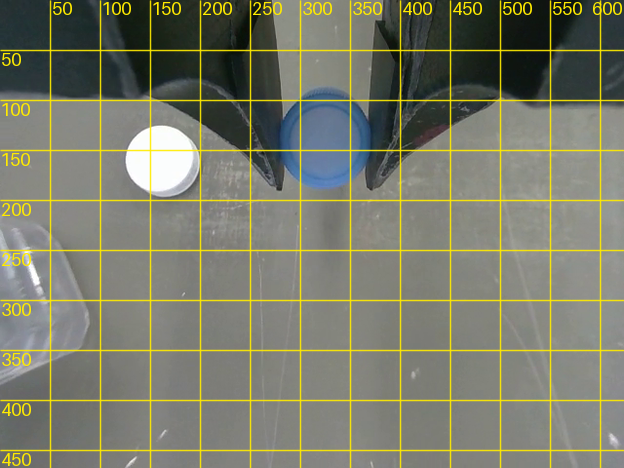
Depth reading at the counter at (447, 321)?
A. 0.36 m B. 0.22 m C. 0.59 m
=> B. 0.22 m
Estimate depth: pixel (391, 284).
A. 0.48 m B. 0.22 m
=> B. 0.22 m
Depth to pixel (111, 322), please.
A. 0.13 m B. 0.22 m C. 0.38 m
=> B. 0.22 m
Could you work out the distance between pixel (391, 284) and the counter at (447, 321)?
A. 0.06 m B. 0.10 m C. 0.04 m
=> C. 0.04 m
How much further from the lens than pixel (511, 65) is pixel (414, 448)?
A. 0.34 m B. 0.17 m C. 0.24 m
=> B. 0.17 m
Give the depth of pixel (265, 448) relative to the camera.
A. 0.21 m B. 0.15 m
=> A. 0.21 m
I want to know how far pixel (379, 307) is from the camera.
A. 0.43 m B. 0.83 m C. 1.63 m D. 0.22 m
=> D. 0.22 m
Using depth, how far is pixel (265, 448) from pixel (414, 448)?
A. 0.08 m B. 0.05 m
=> A. 0.08 m
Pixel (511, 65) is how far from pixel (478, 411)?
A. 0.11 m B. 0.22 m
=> B. 0.22 m
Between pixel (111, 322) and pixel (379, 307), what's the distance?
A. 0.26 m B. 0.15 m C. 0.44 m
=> B. 0.15 m
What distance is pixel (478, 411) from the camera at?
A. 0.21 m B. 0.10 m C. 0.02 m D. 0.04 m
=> A. 0.21 m
